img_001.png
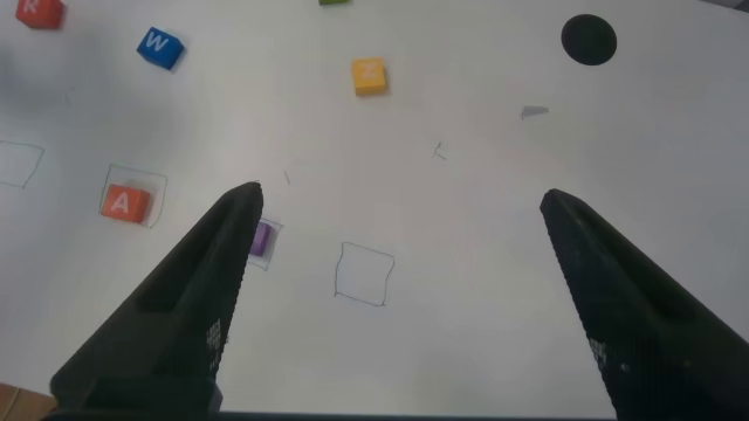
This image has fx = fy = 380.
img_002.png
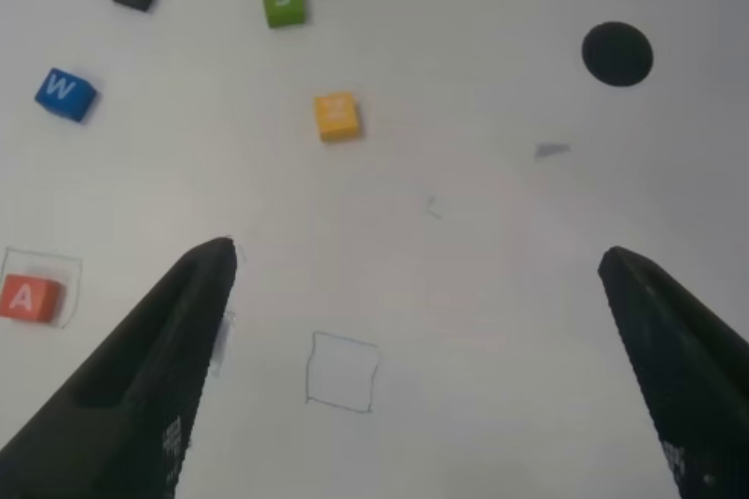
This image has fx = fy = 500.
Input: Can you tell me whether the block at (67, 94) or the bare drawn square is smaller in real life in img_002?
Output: The block.
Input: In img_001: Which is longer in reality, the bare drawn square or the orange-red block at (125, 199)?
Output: The bare drawn square.
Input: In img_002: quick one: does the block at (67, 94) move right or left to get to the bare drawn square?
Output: Right.
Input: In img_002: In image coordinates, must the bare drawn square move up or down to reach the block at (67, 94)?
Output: Up.
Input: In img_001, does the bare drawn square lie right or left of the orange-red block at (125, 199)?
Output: Right.
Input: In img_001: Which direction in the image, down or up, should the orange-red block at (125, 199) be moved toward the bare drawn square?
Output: Down.
